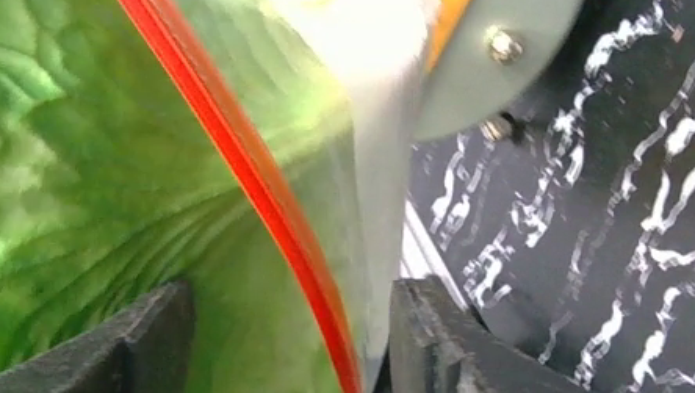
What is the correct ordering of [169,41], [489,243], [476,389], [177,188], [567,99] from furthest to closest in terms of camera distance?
[489,243], [567,99], [177,188], [169,41], [476,389]

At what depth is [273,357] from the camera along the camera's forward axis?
14.9cm

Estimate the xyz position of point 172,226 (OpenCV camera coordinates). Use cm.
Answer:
(-3.7, 0.6, 14.2)

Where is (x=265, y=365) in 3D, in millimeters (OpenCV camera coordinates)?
(-18, 37, 149)

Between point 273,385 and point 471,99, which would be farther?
point 471,99

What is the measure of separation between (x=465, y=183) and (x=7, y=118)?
0.489m

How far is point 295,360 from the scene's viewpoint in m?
0.151

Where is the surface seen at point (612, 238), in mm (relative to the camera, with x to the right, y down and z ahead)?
(153, 25, 397)

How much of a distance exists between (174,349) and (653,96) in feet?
1.140

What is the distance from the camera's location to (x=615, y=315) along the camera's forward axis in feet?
1.240

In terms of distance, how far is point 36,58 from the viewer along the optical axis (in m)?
0.132

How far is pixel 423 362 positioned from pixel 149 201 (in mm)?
69

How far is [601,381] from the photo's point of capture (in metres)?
0.376

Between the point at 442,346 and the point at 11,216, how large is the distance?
87mm

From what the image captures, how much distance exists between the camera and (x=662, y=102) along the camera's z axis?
0.384m

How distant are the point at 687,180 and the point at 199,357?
297mm

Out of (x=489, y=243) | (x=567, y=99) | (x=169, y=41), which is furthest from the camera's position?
(x=489, y=243)

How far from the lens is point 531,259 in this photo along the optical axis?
1.543ft

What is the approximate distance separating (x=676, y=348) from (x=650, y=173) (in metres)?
0.100

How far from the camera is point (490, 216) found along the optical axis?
0.538m

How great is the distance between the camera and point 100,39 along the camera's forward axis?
136 millimetres

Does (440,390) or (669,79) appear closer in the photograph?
(440,390)

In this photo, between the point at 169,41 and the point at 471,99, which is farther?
the point at 471,99
